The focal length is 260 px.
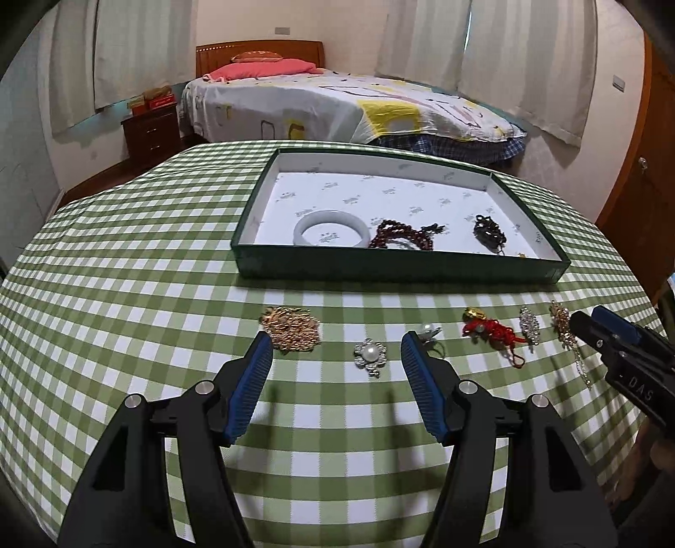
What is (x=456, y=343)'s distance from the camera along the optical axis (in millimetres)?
168

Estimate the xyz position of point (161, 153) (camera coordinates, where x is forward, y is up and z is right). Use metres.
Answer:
(1.547, 0.936, -1.396)

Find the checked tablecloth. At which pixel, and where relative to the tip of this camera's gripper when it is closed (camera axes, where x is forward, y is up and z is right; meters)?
[127,295], offset (0.040, 0.014, -0.183)

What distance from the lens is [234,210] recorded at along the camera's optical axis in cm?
26.7

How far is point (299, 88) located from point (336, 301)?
0.688 m

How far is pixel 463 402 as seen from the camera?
6.4 cm

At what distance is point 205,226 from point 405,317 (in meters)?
0.213

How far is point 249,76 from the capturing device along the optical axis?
145.5cm

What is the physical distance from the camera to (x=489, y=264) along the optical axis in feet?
0.629

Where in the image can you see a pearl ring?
(428, 331)

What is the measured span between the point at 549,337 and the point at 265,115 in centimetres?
92.8

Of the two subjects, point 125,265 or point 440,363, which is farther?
point 125,265

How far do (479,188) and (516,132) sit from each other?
1.357 metres

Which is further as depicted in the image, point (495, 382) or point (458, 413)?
point (495, 382)

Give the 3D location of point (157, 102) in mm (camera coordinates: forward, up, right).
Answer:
(1287, 1289, -1372)

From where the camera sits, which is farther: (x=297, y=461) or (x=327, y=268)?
(x=327, y=268)

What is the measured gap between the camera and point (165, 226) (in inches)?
9.44

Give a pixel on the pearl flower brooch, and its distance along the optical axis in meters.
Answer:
(371,356), 0.154 meters

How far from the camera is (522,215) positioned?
0.277 meters

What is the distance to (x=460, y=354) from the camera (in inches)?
6.39
